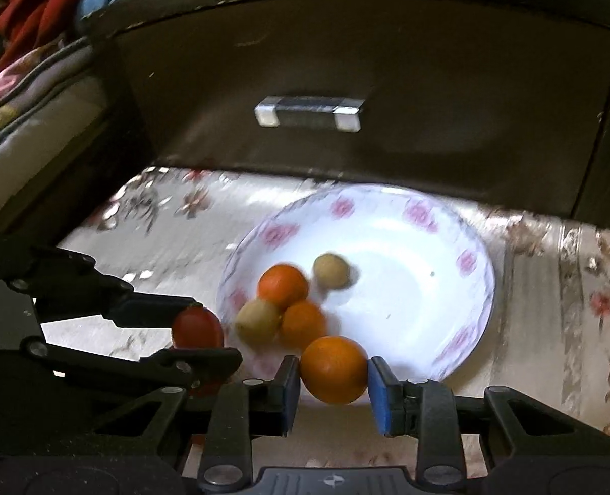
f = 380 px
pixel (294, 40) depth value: 25.3 cm
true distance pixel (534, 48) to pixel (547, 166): 9.1 cm
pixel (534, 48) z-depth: 18.0 cm
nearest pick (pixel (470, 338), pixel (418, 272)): pixel (470, 338)
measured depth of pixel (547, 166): 23.0 cm
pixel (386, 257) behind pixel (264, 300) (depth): 4.4 cm
